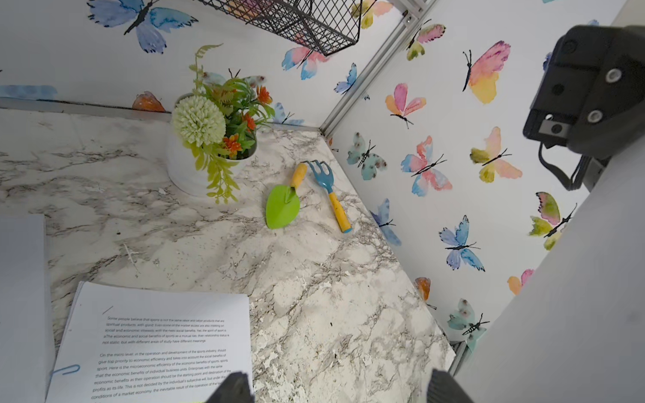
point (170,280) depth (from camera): 0.407 m
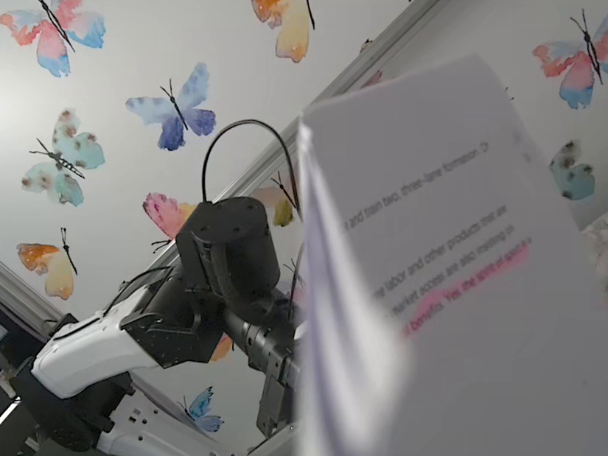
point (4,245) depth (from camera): 0.834 m
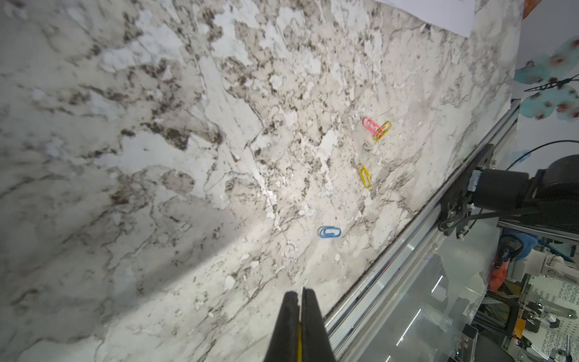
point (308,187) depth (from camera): 0.152 m
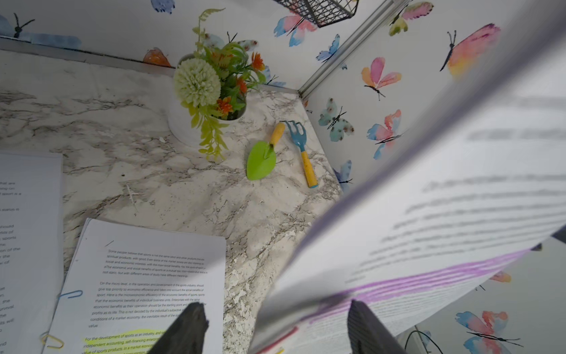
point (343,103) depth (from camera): 0.812 m
